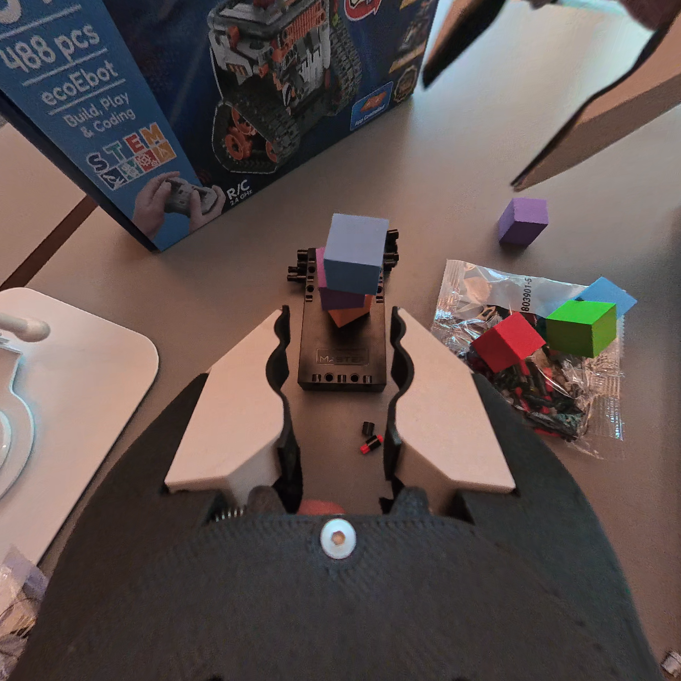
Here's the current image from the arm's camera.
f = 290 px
[request] How far is the surface at 608,221 located from the surface at 632,235?
[reply] 21 millimeters
[request] what is distance of the surface at 206,83 to the camera
[reply] 176 millimeters
[request] Looking at this photo, is the surface at 367,508 or the surface at 608,221 farther from where the picture was taken?
[reply] the surface at 608,221
[request] Calculate the distance from the surface at 367,508 to the surface at 356,369.
[reply] 85 millimeters
